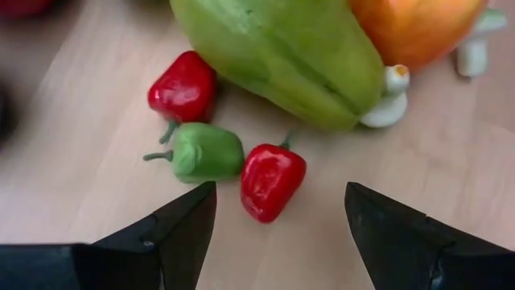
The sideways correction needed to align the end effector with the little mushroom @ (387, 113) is 5.3 centimeters to the right.
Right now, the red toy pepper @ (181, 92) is 6.5 centimeters from the gripper tips.
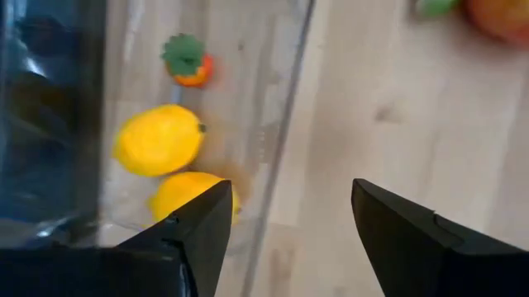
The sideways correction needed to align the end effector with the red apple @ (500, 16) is 12.9 centimeters to the right.
